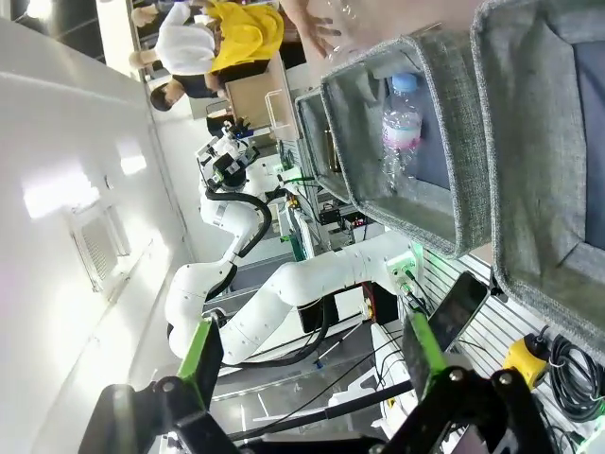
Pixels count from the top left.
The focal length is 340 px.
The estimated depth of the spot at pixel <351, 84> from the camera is 49.6 cm.
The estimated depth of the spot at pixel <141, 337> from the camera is 290.9 cm.
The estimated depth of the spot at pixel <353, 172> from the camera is 54.9 cm.
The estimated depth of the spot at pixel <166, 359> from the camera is 326.1 cm.
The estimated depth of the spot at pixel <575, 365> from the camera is 36.8 cm.
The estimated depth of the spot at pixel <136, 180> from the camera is 398.9 cm.
